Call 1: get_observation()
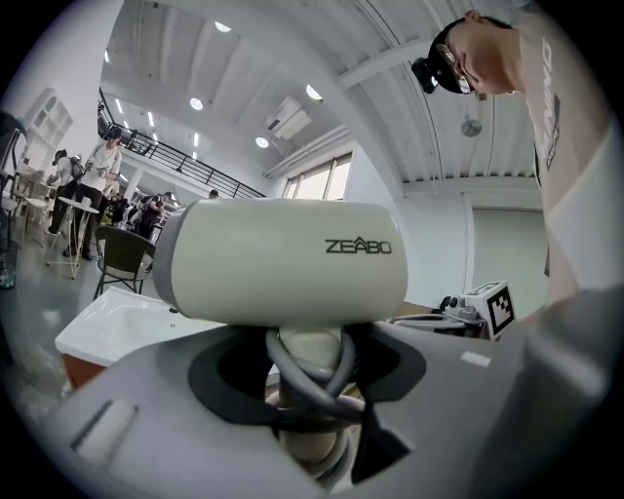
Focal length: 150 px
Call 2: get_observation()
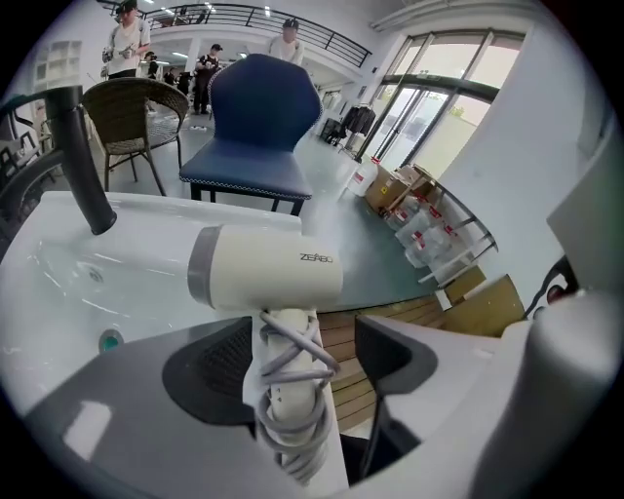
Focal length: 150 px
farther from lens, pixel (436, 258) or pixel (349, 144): pixel (349, 144)
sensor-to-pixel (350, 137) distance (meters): 3.72
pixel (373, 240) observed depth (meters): 1.29
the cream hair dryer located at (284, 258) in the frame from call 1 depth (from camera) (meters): 0.06
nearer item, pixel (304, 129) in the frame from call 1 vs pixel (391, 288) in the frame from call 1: pixel (391, 288) in the frame from call 1
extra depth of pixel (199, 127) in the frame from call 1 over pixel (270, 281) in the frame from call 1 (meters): 4.03
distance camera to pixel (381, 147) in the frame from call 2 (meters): 2.79
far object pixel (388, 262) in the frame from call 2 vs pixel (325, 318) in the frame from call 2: pixel (388, 262) in the frame from call 2
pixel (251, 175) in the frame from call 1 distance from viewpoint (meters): 6.07
